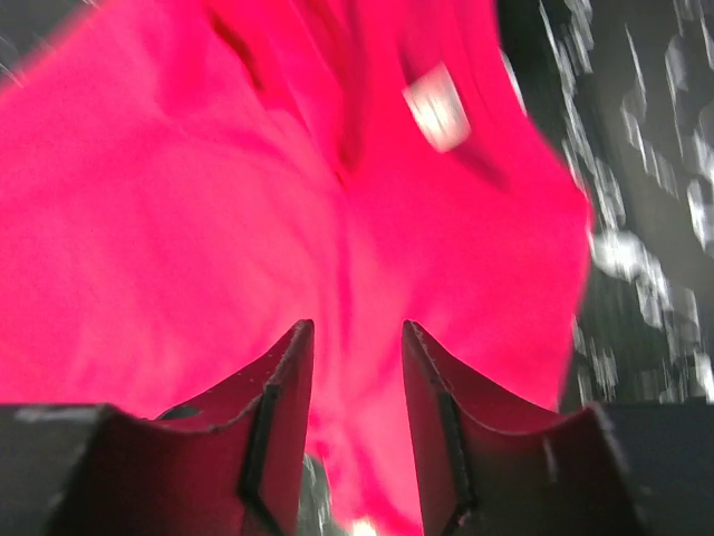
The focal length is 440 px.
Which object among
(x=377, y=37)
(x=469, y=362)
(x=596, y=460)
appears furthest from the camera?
(x=469, y=362)

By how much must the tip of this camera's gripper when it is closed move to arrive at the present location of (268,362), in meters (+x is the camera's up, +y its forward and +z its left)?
(-0.002, -0.044, 0.021)

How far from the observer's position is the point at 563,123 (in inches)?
9.69

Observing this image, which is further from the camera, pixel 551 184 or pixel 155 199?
pixel 155 199

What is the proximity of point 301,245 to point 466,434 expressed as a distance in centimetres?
25.3

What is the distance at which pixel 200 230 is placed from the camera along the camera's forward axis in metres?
0.32

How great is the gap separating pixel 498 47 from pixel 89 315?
368 millimetres

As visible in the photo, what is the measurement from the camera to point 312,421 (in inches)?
13.96

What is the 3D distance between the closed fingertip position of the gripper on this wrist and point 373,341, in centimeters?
17.1

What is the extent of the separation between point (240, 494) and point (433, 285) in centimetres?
24.0

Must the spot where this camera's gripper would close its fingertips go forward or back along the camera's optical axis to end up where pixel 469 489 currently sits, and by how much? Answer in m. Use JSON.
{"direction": "back", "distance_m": 0.089}

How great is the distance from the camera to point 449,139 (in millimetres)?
251

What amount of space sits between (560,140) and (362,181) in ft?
0.39

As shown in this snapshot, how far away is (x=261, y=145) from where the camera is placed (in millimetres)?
284

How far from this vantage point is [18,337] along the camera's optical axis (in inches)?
15.59

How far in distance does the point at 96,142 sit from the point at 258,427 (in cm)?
31.3

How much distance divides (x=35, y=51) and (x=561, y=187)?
364mm

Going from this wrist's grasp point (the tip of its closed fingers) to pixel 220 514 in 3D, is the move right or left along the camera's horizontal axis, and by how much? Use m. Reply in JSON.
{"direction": "left", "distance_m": 0.018}

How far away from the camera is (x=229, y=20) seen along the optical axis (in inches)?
10.01

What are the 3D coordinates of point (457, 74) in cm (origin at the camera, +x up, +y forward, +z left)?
(11.0, 24.2, -5.4)

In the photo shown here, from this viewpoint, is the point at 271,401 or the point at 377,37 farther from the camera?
the point at 377,37

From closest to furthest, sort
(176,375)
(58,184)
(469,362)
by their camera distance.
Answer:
(469,362), (58,184), (176,375)

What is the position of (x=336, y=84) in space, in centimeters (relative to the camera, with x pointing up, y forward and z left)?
(11.0, 25.3, 1.5)

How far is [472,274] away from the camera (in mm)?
282

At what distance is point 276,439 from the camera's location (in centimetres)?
8.4

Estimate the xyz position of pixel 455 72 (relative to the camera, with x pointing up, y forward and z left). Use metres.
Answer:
(0.112, 0.241, -0.052)
